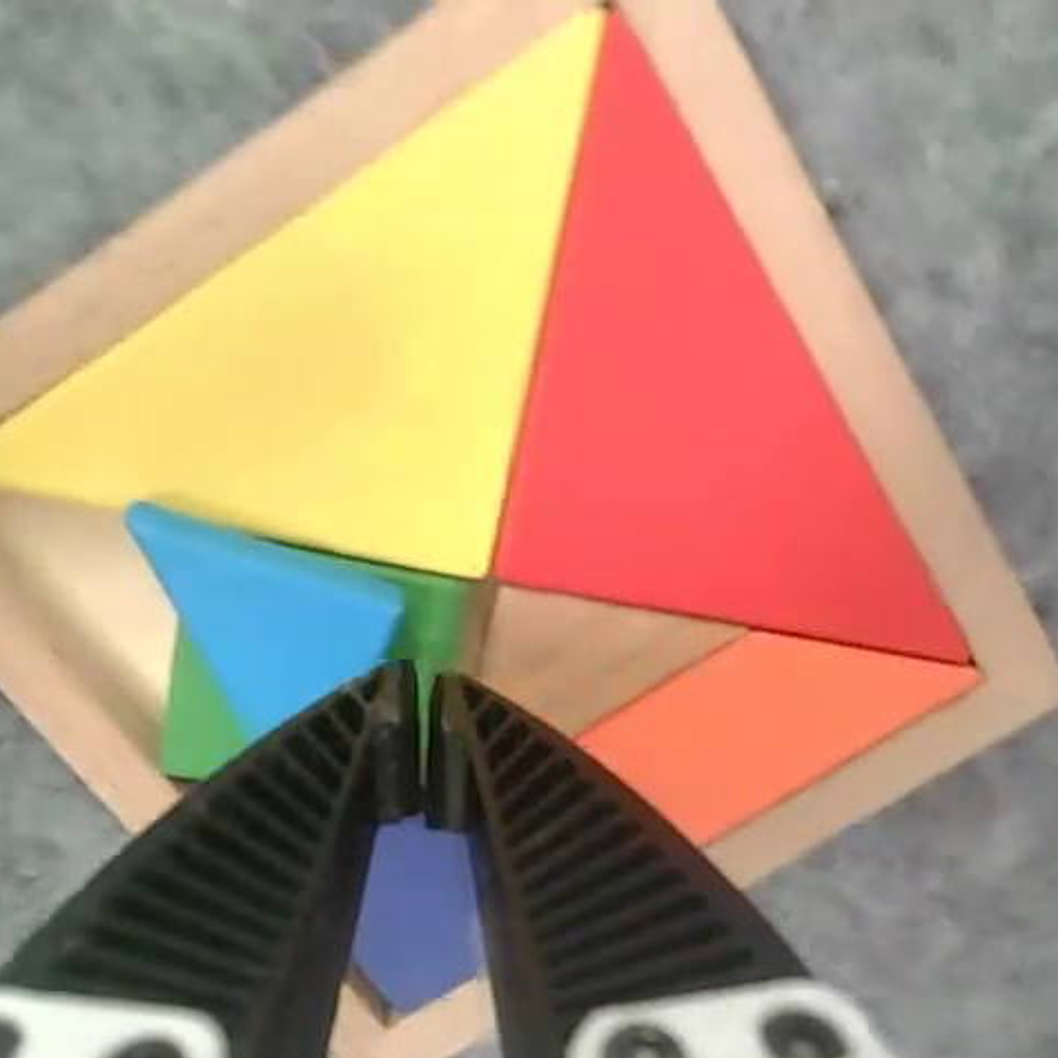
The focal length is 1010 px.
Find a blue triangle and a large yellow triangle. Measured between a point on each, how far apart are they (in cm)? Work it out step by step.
Blue triangle: pixel (286, 624), depth ≈ 12.4 cm
Large yellow triangle: pixel (326, 395), depth ≈ 12.5 cm
Offset in the image plane ≈ 2.9 cm
Depth offset = 12.5 − 12.4 = 0.1 cm
Straight-line distance = √(offset in the image plane² + depth offset²) = √(2.9² + 0.1²) = 2.9 cm
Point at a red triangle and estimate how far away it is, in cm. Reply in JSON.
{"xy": [691, 477], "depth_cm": 12.9}
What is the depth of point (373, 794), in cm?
11.0
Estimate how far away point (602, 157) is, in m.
0.118
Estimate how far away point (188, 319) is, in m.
0.122
